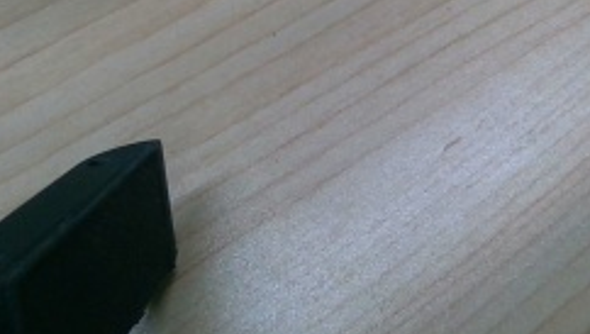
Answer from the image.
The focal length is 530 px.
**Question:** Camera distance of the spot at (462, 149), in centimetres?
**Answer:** 11.3 centimetres

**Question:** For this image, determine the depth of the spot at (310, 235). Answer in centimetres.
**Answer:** 11.1 centimetres

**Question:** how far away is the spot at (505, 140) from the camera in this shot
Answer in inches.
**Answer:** 4.4 inches

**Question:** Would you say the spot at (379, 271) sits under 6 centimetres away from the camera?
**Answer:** No

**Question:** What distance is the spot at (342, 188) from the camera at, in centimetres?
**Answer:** 11.3 centimetres

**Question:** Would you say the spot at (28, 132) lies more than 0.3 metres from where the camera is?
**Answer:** No

